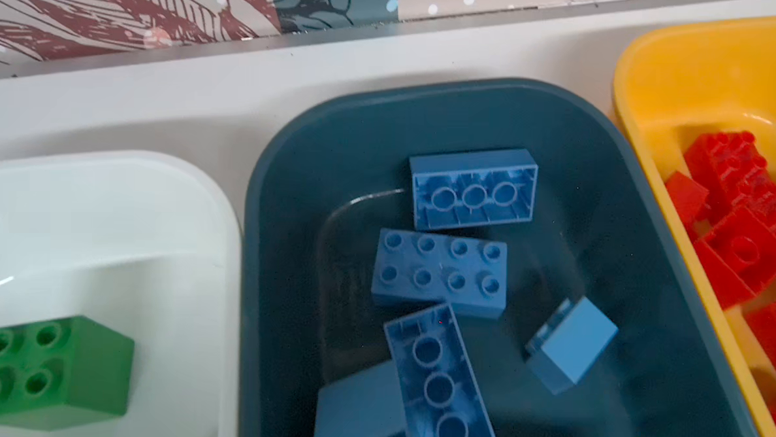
To get the white container @ (105, 237) to the horizontal middle of the wrist-camera image, which way does it need to be moved sideways?
a: right
b: left
Answer: a
Work out the camera-relative left/right, up/down and forward/back move that takes the light blue studded plastic brick @ (428, 267) to the spot where the white container @ (105, 237) is.
a: 15.3 cm to the right, 1.3 cm up and 0.2 cm back
b: 15.3 cm to the left, 1.3 cm up and 0.2 cm back
Answer: b
The light blue studded plastic brick @ (428, 267) narrower than 7 cm?
a: No
b: Yes
Answer: b
which way does the white container @ (105, 237) need to move to get to the dark teal plastic tub @ (658, 398)? left or right?
a: right
b: left
Answer: a
Which way does the green lego @ (53, 381) need to move, left or right, to be horizontally centred in the photo?
a: right
b: left
Answer: a
